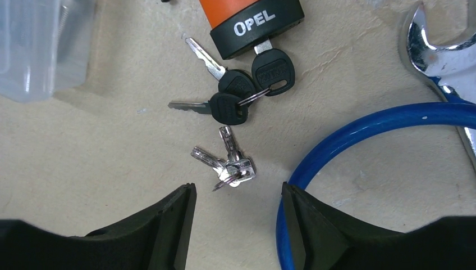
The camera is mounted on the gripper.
- If a robot wrongly reported which side of the wrench at x=443, y=56 the orange padlock at x=247, y=14 is on, what did it report, right or left?
Options: left | right
- right
- Suppose wrapping paper unrolled sideways across the frame reached the orange padlock at x=247, y=14 first and the wrench at x=443, y=56 second. Which edge, right or left, did it start at?
Options: left | right
- left
